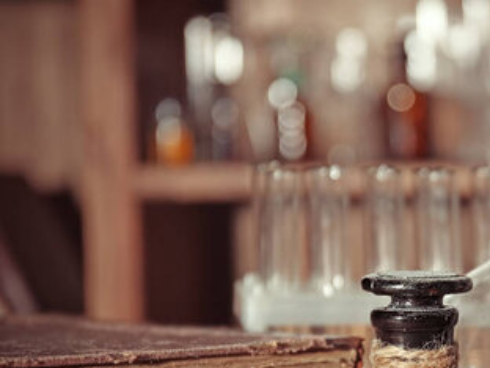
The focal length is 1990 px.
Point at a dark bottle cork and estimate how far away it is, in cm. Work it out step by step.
Location: (415, 307)
Edges: (371, 313), (470, 290)
Apparent span = sqrt((470 - 371)^2 + (313 - 290)^2) = 102 px
Real span: about 3.3 cm
Distance = focal length * real span / apparent span = 1990 * 3.3 / 102 = 64.4 cm
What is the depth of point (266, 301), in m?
0.828
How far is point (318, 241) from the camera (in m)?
0.870
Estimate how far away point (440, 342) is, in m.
0.655
